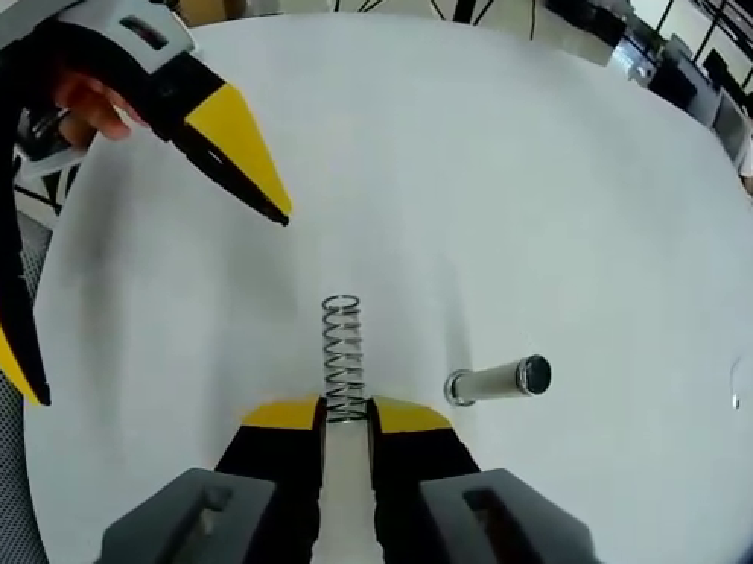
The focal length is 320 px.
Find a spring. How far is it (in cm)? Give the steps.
Location: (343, 326)
Endpoints: (324, 359), (360, 357)
Span in pixels = √((360 - 324)² + (359 - 357)²) = 36 px
True span ≈ 1.6 cm
Depth = focal length · true span / span in pixels = 320 · 1.6 / 36 = 14.2 cm
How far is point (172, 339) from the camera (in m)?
0.137
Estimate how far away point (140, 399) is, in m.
0.123
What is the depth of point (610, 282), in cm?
16.2
